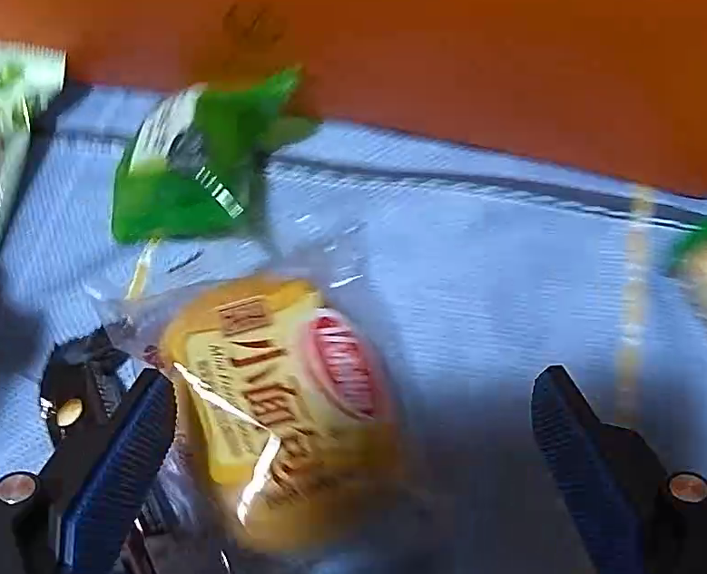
### how much deeper in the frame is pixel 191,290 than pixel 33,504
(A) 0.05 m
(B) 0.11 m
(C) 0.02 m
(B) 0.11 m

### the depth at pixel 68,143?
(A) 0.20 m
(B) 0.11 m
(C) 0.38 m
(D) 0.06 m
(A) 0.20 m

### What's the camera's distance to pixel 613,490?
(A) 0.14 m
(B) 0.28 m
(C) 0.04 m
(D) 0.07 m
(D) 0.07 m

### Compute the depth of pixel 3,170 in camera coordinates.
(A) 0.27 m
(B) 0.13 m
(C) 0.09 m
(D) 0.19 m
(D) 0.19 m

### From this vantage point, how far off is pixel 306,379?
(A) 0.13 m
(B) 0.29 m
(A) 0.13 m

### Find out if pixel 256,490 is farther than 0.28 m from the camera
(A) Yes
(B) No
(B) No

### How far do you reckon pixel 33,504 is from pixel 68,143?
(A) 1.78 m
(B) 0.82 m
(C) 0.38 m
(D) 0.17 m
(D) 0.17 m

